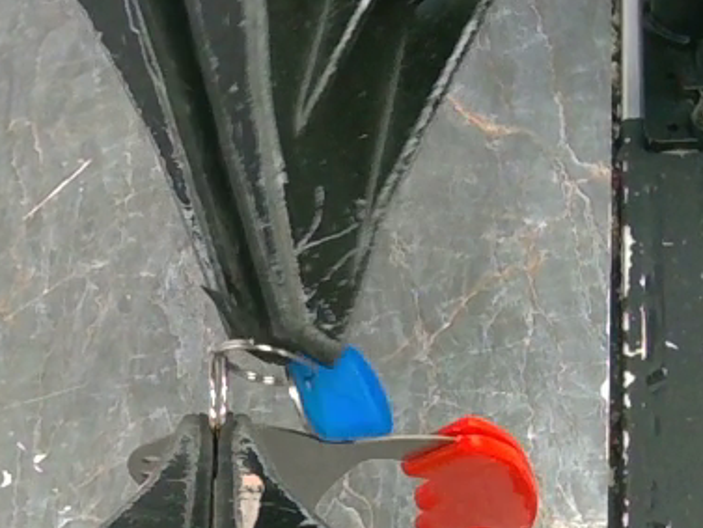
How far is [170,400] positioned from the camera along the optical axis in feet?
1.59

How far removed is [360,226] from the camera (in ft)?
0.46

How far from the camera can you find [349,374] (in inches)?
6.09

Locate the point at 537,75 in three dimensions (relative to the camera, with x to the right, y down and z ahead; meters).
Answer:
(0.118, -0.121, 0.561)

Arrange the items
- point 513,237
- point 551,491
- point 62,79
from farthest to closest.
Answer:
point 62,79
point 513,237
point 551,491

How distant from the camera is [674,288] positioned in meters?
0.46

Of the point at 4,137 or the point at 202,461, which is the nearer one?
the point at 202,461

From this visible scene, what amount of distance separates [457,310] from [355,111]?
1.142ft

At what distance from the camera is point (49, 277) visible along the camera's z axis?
1.825ft

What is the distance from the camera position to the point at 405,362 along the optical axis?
469mm

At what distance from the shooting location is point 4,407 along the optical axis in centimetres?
50.5

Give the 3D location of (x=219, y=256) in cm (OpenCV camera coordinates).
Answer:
(-2.2, -0.1, 13.1)

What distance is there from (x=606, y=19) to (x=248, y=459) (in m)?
0.53

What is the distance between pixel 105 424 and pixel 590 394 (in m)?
0.28

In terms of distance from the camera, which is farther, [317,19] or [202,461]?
[317,19]

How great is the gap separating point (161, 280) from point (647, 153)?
310 mm

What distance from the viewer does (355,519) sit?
42.5cm

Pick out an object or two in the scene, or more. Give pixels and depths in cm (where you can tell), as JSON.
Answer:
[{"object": "blue key", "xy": [340, 396], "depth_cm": 15.5}, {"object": "thin keyring", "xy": [222, 375]}]
